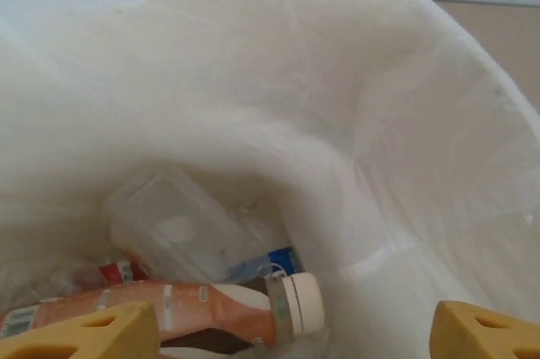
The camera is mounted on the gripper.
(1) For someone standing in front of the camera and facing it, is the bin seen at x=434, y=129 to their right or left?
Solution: Left.
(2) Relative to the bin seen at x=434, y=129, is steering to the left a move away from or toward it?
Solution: Away from.
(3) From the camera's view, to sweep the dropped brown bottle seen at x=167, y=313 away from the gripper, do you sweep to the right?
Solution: No.
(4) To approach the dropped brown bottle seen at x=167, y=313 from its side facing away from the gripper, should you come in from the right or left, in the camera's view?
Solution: Left.
